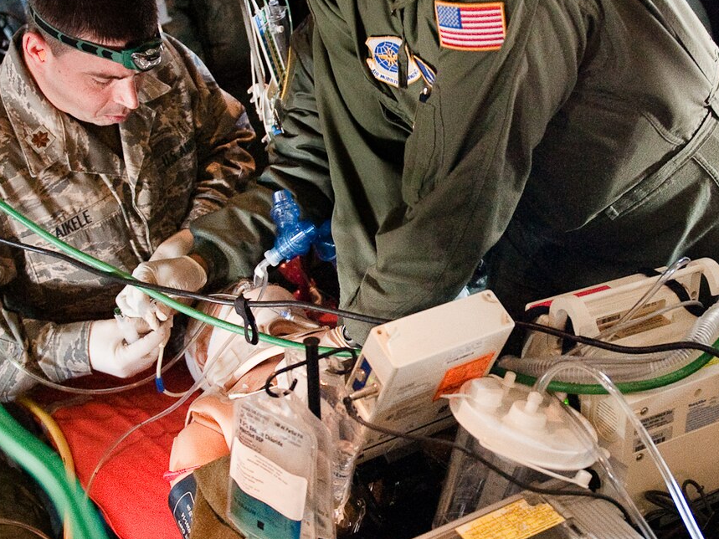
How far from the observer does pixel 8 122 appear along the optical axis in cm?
259

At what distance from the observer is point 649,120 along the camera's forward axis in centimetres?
200

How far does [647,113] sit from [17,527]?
173 cm

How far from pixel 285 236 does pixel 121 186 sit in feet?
1.56

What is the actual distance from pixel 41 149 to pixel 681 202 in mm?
1570

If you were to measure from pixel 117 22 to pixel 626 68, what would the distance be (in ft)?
3.96

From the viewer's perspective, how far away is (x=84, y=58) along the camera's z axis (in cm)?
248

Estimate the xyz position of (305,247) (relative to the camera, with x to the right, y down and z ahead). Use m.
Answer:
(-0.13, -0.06, 2.61)

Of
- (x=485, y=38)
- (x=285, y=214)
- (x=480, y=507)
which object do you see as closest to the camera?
(x=480, y=507)

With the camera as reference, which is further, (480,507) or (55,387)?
(55,387)

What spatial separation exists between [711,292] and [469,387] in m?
0.55

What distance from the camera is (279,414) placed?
1471 mm

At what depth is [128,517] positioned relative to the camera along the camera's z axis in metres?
2.39

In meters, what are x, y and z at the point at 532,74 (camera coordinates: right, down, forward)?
(0.32, -0.36, 1.84)

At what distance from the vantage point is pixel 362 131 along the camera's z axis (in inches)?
95.1

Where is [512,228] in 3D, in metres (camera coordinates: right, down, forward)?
(0.37, -0.10, 2.39)

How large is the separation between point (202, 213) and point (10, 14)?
169 cm

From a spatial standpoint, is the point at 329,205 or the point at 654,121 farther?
the point at 329,205

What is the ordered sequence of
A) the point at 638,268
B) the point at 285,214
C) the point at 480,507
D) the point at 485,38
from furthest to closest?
the point at 285,214, the point at 638,268, the point at 485,38, the point at 480,507

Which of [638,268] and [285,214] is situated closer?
[638,268]

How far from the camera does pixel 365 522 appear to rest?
154 cm

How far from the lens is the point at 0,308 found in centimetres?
256

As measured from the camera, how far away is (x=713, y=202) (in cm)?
212
